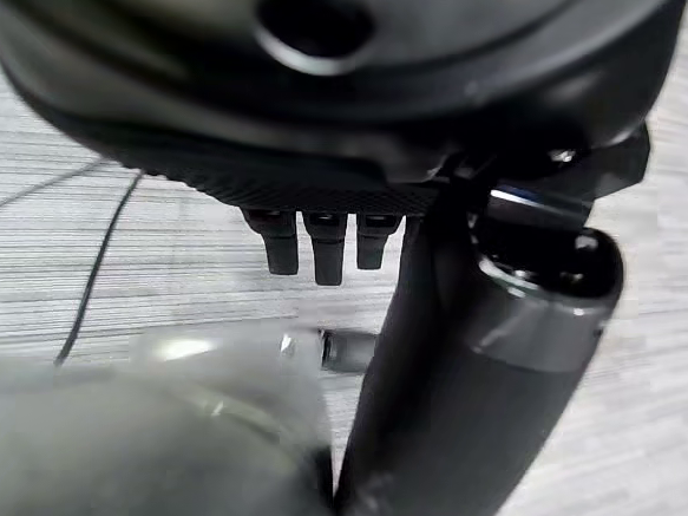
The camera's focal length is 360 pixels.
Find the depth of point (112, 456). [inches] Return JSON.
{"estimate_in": 6.1}

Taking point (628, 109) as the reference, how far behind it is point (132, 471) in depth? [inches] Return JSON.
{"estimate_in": 3.6}

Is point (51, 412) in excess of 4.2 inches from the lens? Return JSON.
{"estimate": true}

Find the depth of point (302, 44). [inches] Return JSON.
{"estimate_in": 2.0}

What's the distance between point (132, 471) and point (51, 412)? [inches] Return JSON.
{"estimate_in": 2.5}

